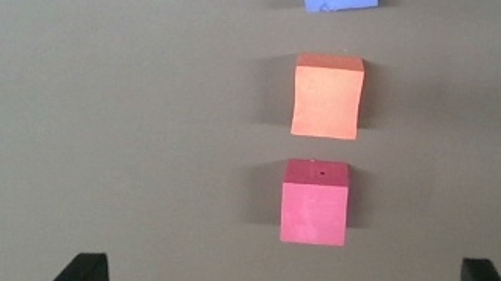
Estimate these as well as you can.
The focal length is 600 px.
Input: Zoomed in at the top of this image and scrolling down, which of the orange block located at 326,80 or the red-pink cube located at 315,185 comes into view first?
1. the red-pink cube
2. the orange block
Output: 2
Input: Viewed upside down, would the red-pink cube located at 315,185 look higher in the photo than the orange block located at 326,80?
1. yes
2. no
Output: 1
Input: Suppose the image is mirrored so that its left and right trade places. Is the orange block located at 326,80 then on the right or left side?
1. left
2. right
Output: 1
